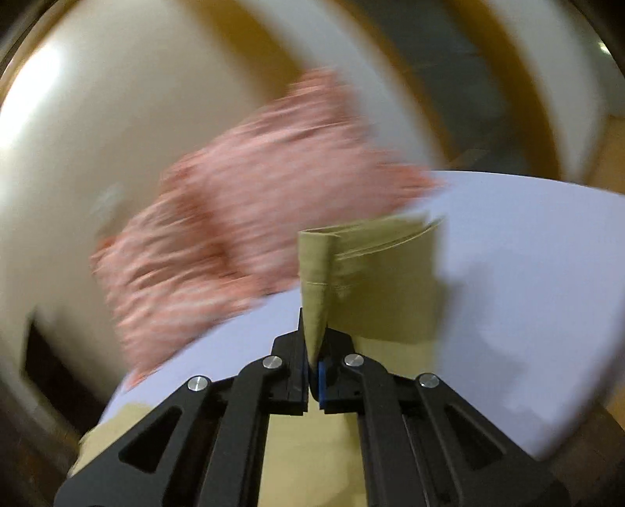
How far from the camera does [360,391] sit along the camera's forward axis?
0.07 meters

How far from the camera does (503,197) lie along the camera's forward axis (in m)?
0.27

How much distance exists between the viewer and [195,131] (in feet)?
1.76

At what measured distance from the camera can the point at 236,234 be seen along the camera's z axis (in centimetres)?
49.3

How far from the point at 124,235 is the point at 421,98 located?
0.96 metres

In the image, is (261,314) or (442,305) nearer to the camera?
(442,305)

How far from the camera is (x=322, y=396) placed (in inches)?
2.76

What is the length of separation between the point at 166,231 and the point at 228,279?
0.20 m

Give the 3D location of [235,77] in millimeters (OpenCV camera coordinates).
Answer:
(-213, -491, 507)

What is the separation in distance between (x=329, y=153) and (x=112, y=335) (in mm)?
1014

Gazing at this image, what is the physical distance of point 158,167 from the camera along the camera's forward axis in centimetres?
54.9

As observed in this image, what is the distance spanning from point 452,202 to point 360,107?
38.0 centimetres

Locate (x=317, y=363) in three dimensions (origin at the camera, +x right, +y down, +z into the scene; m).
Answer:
(0.002, 0.041, 0.085)

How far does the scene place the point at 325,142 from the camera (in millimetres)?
432

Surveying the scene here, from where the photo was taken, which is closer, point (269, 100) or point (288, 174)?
point (288, 174)

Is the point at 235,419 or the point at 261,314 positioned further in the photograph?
the point at 261,314

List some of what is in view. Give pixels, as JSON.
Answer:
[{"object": "bed sheet", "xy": [527, 293]}, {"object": "pants", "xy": [352, 273]}]

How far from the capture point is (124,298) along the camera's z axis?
0.53 metres
